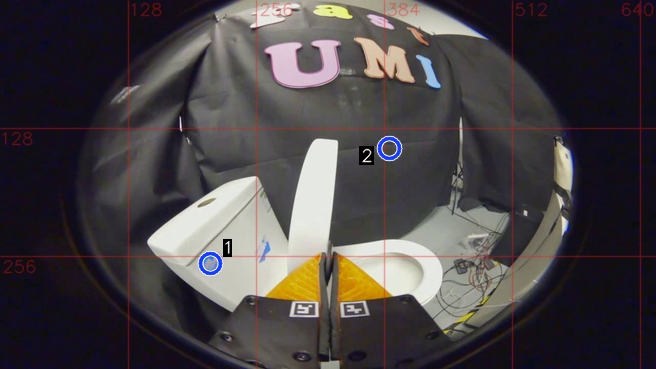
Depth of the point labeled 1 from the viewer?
0.191 m

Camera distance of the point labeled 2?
0.745 m

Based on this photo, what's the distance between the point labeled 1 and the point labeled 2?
0.809 m

